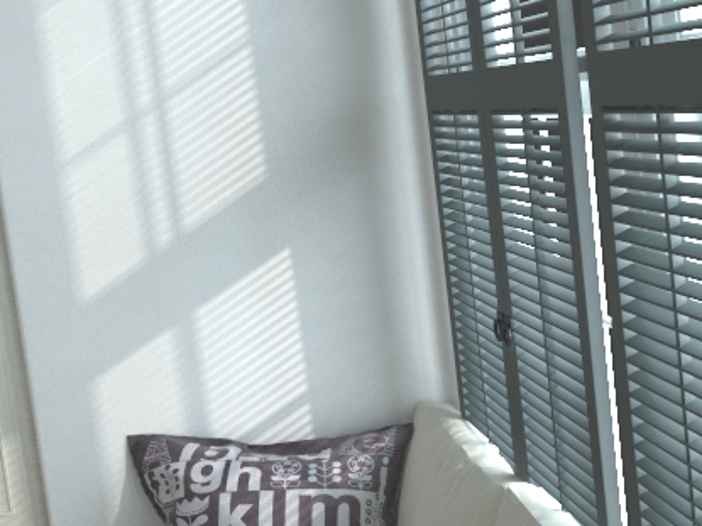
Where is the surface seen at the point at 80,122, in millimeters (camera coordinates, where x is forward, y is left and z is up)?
(2747, 497, 257)

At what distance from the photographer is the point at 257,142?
110 inches

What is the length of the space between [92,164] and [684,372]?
150 cm

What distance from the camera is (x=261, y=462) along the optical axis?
274 cm

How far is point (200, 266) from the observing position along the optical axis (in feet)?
9.19

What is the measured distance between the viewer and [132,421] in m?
2.81

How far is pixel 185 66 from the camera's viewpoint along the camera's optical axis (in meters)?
2.76

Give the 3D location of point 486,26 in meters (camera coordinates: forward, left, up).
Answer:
(2.18, -0.19, 0.34)

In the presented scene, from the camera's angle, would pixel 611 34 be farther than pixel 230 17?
No

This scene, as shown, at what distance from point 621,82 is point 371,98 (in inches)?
49.2

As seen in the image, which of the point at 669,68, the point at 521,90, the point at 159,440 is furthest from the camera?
the point at 159,440

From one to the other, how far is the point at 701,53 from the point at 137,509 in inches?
69.1

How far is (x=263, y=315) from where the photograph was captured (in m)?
2.83

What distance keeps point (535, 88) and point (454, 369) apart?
1012mm

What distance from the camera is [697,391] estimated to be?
1.50 metres

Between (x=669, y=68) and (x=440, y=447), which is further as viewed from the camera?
(x=440, y=447)

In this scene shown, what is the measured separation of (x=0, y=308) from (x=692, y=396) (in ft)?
5.28

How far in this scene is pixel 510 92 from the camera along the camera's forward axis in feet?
6.78

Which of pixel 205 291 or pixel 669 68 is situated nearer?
pixel 669 68

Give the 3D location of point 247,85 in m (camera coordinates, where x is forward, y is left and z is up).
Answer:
(2.78, 0.19, 0.33)

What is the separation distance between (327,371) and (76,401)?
1.56ft

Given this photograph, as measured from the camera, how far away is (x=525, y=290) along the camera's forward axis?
2169 mm

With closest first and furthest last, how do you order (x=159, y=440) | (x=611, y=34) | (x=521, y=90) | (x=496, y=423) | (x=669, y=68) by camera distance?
1. (x=669, y=68)
2. (x=611, y=34)
3. (x=521, y=90)
4. (x=496, y=423)
5. (x=159, y=440)
